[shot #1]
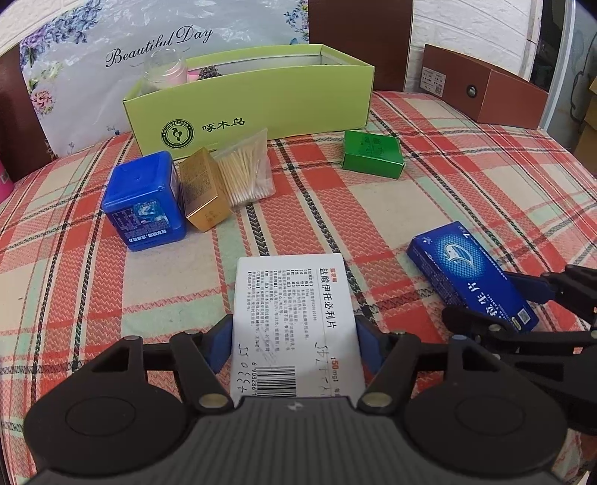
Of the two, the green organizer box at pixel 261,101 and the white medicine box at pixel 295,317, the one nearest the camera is the white medicine box.
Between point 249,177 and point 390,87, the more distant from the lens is point 390,87.
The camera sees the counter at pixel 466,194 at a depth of 26 cm.
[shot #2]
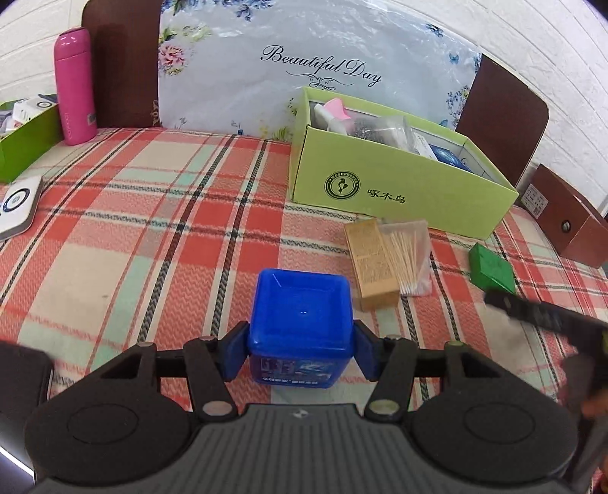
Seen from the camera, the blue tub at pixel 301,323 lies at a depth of 14 cm.
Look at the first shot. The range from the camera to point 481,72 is 32 cm.
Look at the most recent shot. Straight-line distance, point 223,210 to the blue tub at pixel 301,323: 17 cm.
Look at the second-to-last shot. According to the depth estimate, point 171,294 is 18 cm from the camera.
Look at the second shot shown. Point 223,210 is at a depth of 27 cm.
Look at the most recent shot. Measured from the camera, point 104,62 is 29 cm away.
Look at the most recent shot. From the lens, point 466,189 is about 27 cm away.
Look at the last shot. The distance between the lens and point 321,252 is 26 cm.
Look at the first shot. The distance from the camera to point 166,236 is 20 cm.
